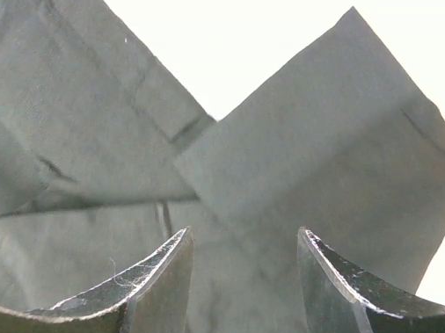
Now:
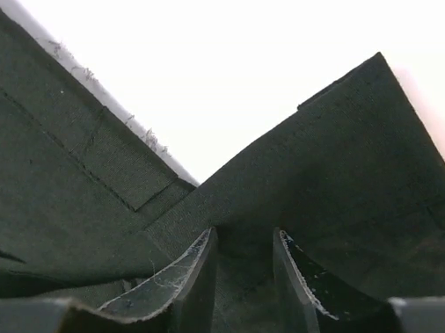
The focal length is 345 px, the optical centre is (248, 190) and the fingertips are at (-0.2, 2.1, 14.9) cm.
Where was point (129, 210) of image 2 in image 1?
[165, 140]
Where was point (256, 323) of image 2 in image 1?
[270, 252]
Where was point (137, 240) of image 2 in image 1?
[169, 168]
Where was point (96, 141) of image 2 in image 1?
[146, 80]
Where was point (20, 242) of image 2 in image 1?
[79, 166]
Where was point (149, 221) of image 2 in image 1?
[179, 152]
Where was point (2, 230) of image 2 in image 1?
[66, 155]
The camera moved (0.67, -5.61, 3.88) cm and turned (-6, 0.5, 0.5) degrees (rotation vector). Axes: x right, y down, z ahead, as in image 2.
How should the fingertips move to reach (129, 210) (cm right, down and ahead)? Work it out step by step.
In image 1: (165, 140)
Lens distortion: small
Without the rotation = (165, 140) rotated by (6, -0.5, -0.5) degrees = (159, 103)
Disparity in y = 103 - 210 = -107 px
Pixels from centre = 103 - 190 = -87 px
Depth = (focal length * move down - pixels from centre * move ahead) / disparity = (345 * (-5.61) - (-87) * 3.88) / (-107) = (-1935.45 - (-337.56)) / (-107) = -1597.89 / (-107) = 14.9 cm
Right of the camera = (x - centre x) * depth / focal length = (129 - 248) * 14.9 / 345 = -5.1 cm
Down from the camera = (y - centre y) * depth / focal length = (210 - 190) * 14.9 / 345 = 0.9 cm
From the fingertips = (right, down, depth) - fingertips = (-5.1, 0.9, 14.9) - (-0.2, 2.1, 14.9) = (-4.9, -1.2, 0.0) cm
Between the fingers? no
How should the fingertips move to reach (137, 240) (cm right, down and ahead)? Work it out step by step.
In image 1: (169, 168)
Lens distortion: small
Without the rotation = (169, 168) rotated by (6, -0.5, -0.5) degrees = (164, 132)
Disparity in y = 132 - 240 = -108 px
Pixels from centre = 132 - 190 = -58 px
Depth = (focal length * move down - pixels from centre * move ahead) / disparity = (345 * (-5.61) - (-58) * 3.88) / (-108) = (-1935.45 - (-225.04)) / (-108) = -1710.41 / (-108) = 15.8 cm
Right of the camera = (x - centre x) * depth / focal length = (137 - 248) * 15.8 / 345 = -5.1 cm
Down from the camera = (y - centre y) * depth / focal length = (240 - 190) * 15.8 / 345 = 2.3 cm
From the fingertips = (right, down, depth) - fingertips = (-5.1, 2.3, 15.8) - (-0.2, 2.1, 14.9) = (-4.9, 0.2, 0.9) cm
Between the fingers? maybe
